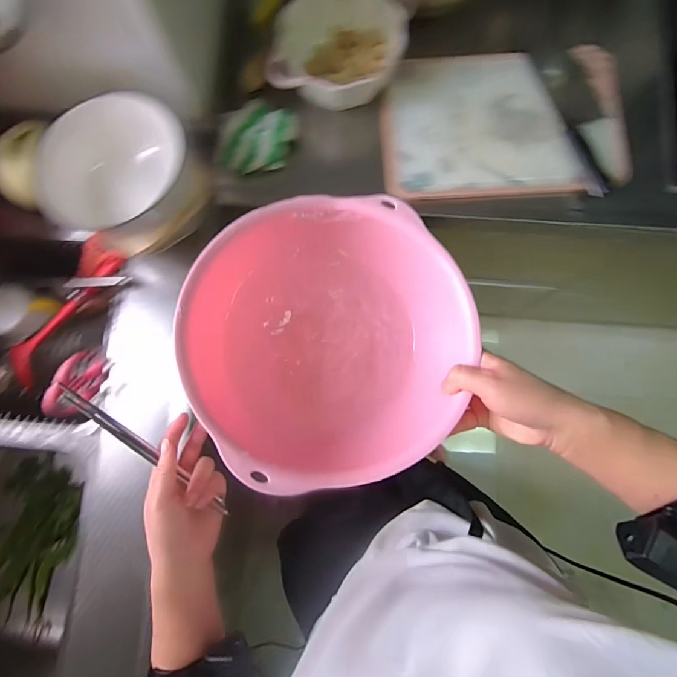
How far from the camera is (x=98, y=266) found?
0.639m

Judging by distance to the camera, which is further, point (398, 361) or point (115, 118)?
point (115, 118)

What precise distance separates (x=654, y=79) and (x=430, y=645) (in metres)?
0.861

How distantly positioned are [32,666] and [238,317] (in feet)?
3.055

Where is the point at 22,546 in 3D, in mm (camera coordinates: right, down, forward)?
(-608, 402, 735)

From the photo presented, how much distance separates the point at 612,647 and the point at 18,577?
97.4 cm

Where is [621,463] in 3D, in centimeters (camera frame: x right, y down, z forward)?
(20.2, 9.0, 28.0)

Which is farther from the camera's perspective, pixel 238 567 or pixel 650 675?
pixel 238 567

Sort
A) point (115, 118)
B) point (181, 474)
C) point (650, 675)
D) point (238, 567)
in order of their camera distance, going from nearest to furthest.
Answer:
1. point (650, 675)
2. point (181, 474)
3. point (115, 118)
4. point (238, 567)

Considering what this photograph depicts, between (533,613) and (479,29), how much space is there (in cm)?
100.5

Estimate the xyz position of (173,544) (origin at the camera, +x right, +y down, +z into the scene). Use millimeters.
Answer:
(-146, 183, 340)

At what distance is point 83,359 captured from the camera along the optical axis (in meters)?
0.568

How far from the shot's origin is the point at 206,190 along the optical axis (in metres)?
0.582

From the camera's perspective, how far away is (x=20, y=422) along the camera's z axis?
0.609 metres

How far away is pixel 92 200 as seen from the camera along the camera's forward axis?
0.572m

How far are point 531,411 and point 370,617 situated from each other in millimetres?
197

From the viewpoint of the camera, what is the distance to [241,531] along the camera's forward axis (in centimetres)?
111.4

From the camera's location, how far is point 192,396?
0.997 ft

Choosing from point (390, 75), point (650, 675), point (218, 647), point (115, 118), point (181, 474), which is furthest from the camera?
point (390, 75)

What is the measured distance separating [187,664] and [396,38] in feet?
2.684

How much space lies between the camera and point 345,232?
394mm

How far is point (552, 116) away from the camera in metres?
0.643

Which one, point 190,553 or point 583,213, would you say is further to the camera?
point 583,213
